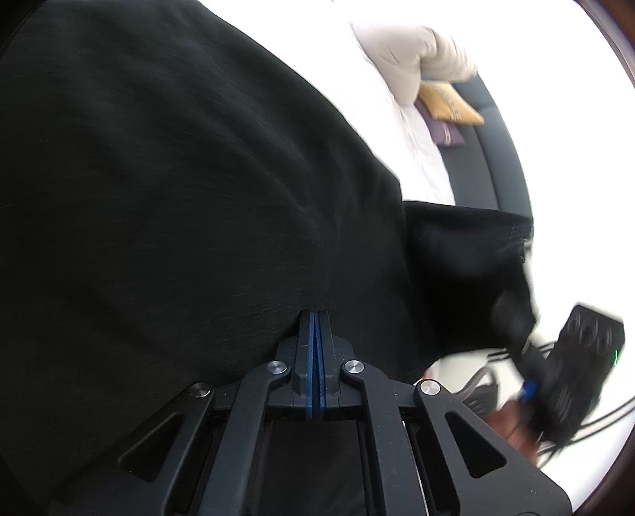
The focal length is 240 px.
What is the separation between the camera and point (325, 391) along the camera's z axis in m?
0.07

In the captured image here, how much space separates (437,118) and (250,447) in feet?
4.42

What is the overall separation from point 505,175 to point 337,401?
157.4 cm

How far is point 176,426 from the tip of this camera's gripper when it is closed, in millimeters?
91

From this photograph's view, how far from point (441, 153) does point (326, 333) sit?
1.40 meters

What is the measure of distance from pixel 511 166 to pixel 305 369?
1614 mm

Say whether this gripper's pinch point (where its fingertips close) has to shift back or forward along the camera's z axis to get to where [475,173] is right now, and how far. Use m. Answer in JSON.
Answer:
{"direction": "forward", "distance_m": 0.978}

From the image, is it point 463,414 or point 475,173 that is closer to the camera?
point 463,414

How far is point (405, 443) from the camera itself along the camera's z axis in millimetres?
42

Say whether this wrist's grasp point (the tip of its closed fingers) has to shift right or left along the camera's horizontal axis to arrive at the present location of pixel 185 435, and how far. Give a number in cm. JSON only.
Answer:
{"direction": "left", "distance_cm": 3.2}

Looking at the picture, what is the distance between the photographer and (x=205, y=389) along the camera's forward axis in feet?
0.21

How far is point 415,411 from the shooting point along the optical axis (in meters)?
0.06

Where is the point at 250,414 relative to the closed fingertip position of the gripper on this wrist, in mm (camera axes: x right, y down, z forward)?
(-16, 6, -78)

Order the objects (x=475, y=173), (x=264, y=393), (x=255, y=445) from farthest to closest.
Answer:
(x=475, y=173) > (x=264, y=393) > (x=255, y=445)

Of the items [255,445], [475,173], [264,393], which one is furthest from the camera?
[475,173]

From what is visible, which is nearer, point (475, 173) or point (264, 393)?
point (264, 393)

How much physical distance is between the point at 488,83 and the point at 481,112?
29.6 centimetres

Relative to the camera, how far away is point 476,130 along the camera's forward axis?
42.10 inches

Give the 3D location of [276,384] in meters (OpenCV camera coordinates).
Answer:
(-0.012, 0.040, 0.071)

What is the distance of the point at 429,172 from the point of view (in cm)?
96.1

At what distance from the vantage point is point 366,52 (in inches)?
24.64

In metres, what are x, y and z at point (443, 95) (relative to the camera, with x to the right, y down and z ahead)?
(0.672, -0.857, 0.931)

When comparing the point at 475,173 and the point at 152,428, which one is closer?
the point at 152,428

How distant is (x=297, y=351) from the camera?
8.6 centimetres

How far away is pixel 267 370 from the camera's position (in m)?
0.07

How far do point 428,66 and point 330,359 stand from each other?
1.01m

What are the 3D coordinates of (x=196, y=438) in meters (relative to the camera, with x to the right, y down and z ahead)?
(-0.031, 0.046, 0.045)
